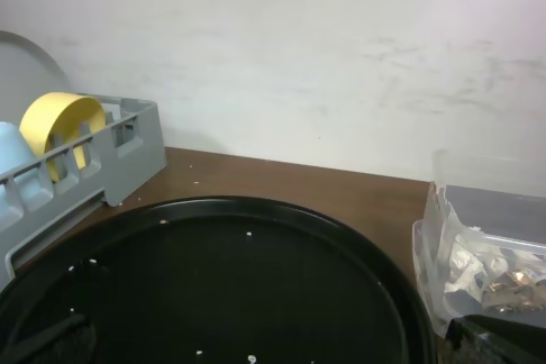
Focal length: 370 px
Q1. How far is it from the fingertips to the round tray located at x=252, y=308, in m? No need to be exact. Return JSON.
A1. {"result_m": 0.24}

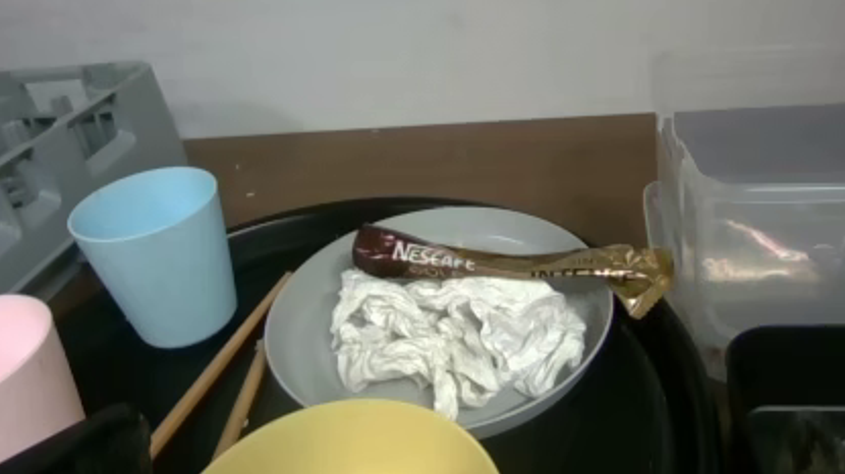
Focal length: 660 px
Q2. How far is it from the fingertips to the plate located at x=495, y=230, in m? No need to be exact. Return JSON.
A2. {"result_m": 0.33}

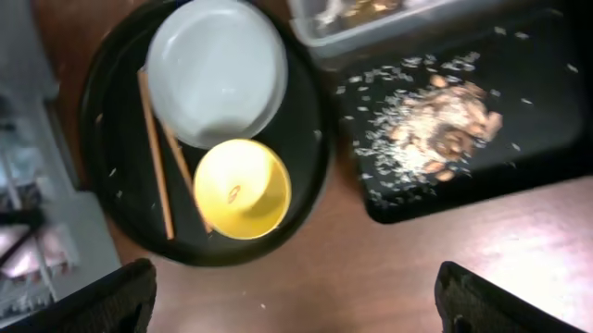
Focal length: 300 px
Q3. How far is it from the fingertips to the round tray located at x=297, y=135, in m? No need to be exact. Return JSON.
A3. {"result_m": 0.30}

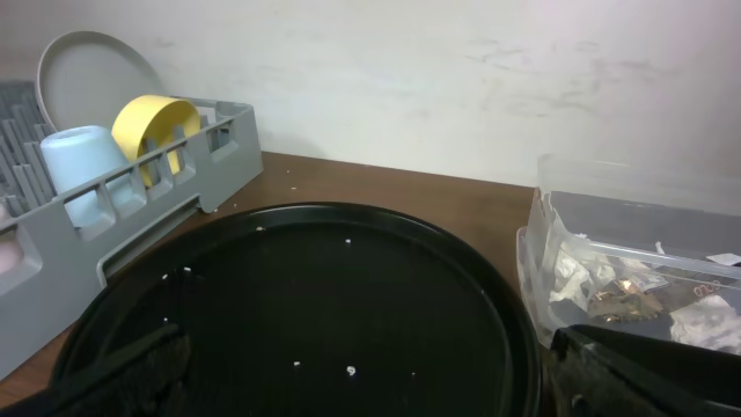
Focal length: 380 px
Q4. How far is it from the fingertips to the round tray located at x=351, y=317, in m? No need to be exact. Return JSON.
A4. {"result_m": 0.24}

